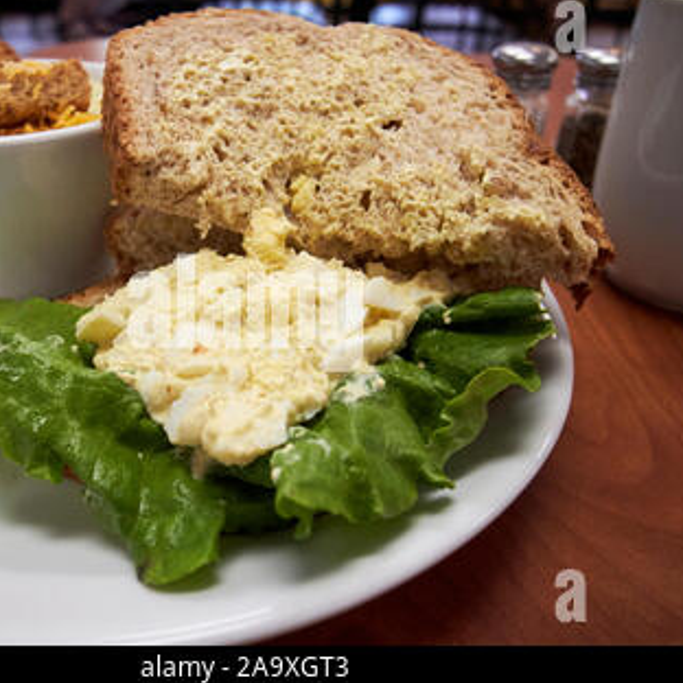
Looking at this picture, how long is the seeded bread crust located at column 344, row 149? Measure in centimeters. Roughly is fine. It measures roughly 13 cm.
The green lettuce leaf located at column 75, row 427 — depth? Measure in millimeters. I'd estimate 200 mm.
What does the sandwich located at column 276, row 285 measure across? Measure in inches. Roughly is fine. Approximately 5 in.
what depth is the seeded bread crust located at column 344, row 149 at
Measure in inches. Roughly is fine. Depth: 10 in.
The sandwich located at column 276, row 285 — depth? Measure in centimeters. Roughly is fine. 21 cm from the camera.
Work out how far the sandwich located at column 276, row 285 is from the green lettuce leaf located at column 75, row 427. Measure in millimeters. Best guess: 53 mm.
